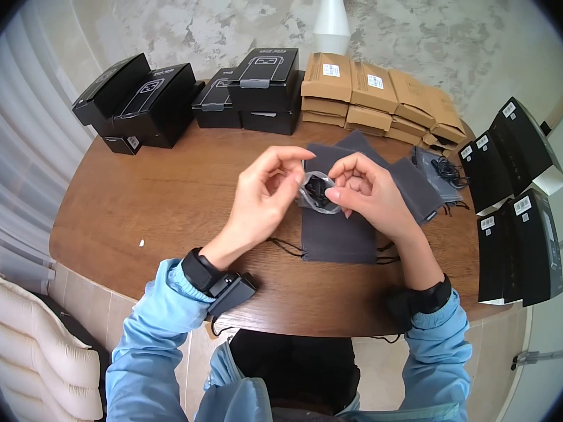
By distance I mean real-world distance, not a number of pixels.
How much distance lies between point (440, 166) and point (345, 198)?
31.2cm

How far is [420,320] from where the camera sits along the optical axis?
0.216m

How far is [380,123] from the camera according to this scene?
35.4 centimetres

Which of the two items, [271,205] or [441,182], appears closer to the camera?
[271,205]

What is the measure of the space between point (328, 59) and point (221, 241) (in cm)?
39.7

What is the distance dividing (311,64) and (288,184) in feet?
0.966

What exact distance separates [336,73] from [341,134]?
13.0 centimetres

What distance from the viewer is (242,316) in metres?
0.270

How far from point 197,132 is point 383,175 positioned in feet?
1.256

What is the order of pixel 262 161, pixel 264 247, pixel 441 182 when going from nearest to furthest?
pixel 262 161, pixel 264 247, pixel 441 182

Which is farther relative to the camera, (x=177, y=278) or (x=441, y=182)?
(x=441, y=182)

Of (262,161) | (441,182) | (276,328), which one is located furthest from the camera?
(441,182)

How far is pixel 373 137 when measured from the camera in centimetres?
41.0

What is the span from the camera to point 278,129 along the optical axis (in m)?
0.405

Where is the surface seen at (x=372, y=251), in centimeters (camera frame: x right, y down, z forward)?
(13.8, 6.1, 30.5)

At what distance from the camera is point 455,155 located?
0.421m

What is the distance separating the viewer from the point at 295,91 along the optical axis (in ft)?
1.219

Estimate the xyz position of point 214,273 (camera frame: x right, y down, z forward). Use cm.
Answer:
(-7.7, 7.2, 23.4)

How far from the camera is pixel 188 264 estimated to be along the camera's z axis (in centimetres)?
21.7

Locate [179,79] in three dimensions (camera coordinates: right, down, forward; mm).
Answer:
(-205, -269, 341)

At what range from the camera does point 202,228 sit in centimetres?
32.6

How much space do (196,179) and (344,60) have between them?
385 mm
